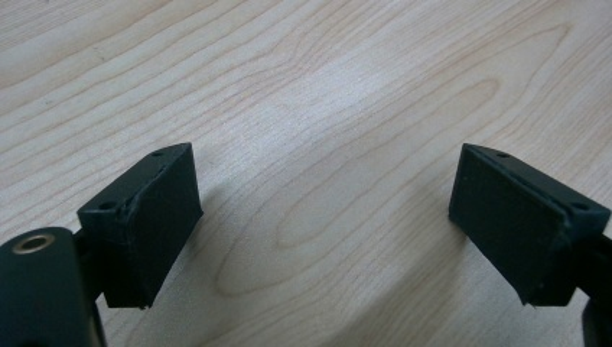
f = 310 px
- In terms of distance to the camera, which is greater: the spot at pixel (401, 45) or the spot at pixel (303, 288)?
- the spot at pixel (401, 45)
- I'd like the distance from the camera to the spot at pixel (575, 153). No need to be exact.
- 11 centimetres
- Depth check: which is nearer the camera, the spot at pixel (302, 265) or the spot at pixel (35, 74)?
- the spot at pixel (302, 265)
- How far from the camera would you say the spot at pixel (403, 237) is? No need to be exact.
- 10 centimetres
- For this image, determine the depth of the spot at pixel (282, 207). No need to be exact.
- 11 centimetres
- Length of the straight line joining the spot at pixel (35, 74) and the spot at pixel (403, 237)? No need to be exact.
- 15 centimetres
